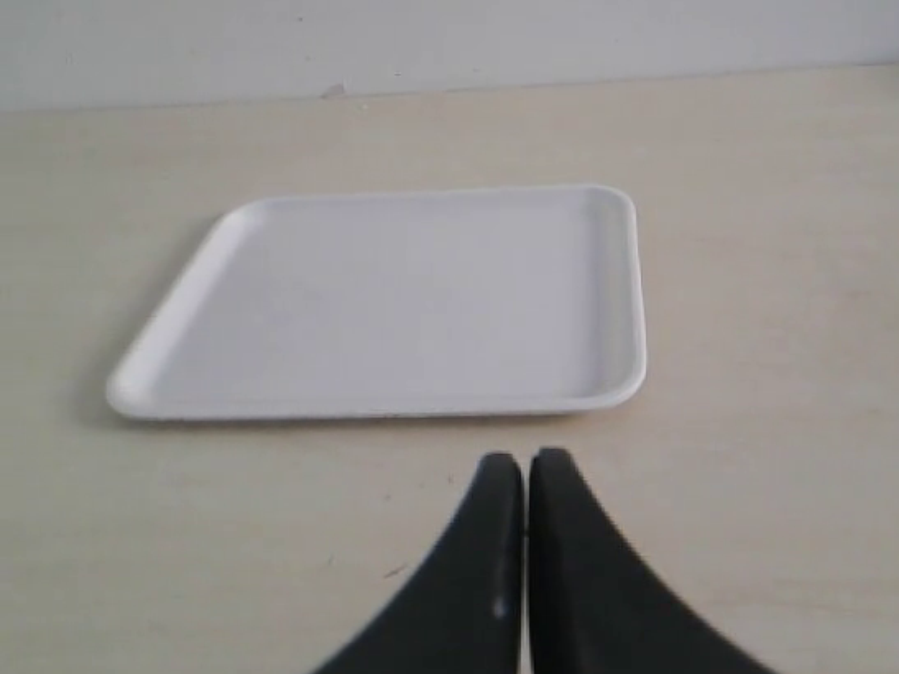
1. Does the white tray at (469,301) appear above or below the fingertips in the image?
above
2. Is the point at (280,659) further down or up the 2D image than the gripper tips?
down
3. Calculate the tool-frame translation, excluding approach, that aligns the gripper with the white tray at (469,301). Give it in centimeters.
left by 2.6 cm / down by 8.5 cm
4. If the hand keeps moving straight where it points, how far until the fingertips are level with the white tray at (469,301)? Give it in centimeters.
30.8 cm
